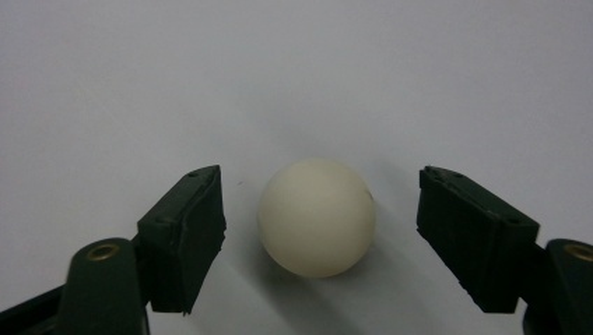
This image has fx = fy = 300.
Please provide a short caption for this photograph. A pale ball rests on a plain white surface between two dark gripper fingers.
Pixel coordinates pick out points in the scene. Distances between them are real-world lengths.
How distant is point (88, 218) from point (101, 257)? 75 mm
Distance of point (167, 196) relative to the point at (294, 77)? 101 mm
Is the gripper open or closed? The gripper is open.
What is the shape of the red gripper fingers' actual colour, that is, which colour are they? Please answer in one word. Black
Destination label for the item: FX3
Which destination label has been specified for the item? Label FX3
